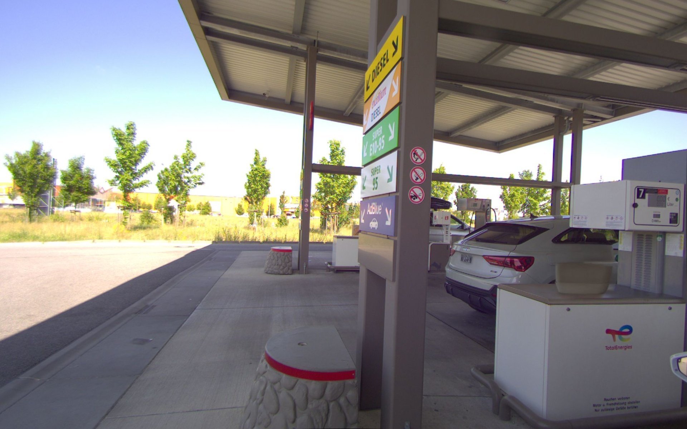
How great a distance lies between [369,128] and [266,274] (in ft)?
21.2

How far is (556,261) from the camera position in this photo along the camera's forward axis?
2699 millimetres

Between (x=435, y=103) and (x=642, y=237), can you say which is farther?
(x=642, y=237)

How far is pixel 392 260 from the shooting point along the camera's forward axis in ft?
31.6

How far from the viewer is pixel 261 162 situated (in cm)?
2433

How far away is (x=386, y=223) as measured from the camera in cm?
211

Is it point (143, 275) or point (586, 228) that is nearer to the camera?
point (586, 228)

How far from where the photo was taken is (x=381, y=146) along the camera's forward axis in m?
2.24

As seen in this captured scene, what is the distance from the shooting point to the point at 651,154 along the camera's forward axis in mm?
2907

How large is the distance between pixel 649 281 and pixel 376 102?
2594 millimetres

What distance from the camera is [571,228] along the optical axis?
2.94 meters

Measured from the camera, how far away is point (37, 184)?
2279 centimetres

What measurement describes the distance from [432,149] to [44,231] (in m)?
22.4

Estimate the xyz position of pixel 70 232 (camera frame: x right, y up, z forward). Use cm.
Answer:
(-1439, -79, 1839)

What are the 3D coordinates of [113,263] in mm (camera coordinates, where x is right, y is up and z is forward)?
(-5959, -1145, 9044)

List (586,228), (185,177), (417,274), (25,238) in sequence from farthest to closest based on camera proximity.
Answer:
1. (185,177)
2. (25,238)
3. (417,274)
4. (586,228)

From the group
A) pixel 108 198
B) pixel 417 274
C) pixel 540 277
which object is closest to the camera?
pixel 540 277

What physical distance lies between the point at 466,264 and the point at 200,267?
22.4 ft

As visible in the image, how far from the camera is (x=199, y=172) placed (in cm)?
2493

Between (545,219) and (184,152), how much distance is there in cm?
2471

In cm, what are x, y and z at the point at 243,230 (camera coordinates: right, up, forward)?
(-627, -78, 2144)

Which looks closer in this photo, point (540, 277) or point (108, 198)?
point (540, 277)

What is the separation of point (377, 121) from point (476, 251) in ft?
9.67
